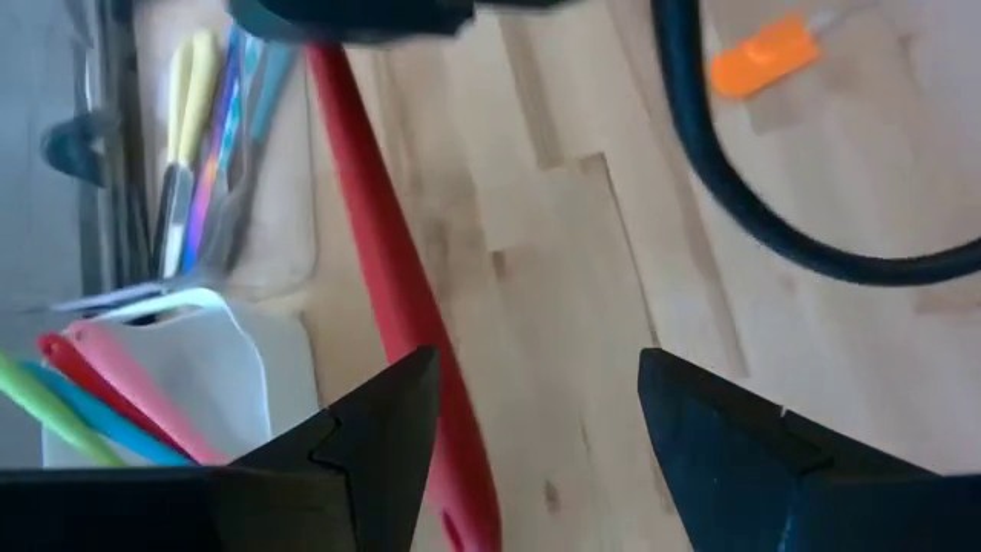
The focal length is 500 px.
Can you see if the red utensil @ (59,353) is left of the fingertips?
Yes

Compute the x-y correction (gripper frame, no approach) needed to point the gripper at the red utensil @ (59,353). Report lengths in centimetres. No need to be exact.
27 centimetres left and 9 centimetres down.

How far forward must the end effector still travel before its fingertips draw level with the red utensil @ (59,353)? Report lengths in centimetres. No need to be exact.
Approx. 16 centimetres.

